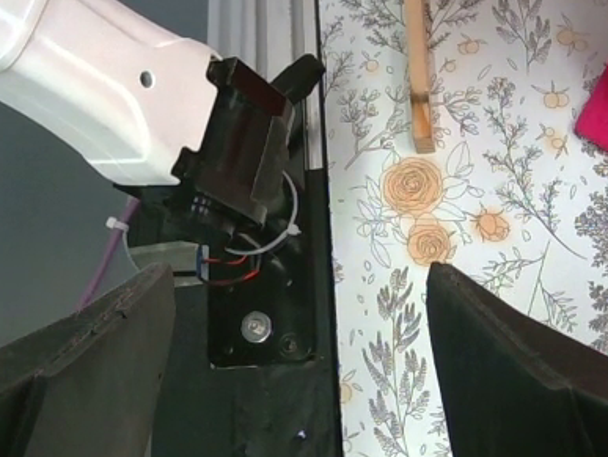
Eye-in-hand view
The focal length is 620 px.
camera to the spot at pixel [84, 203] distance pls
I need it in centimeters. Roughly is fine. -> 47
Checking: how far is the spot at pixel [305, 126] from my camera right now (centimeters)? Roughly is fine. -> 43
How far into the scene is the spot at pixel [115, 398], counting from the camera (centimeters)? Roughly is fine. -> 11
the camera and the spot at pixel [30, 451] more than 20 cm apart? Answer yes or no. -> No.
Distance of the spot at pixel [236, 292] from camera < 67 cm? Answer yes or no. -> Yes.
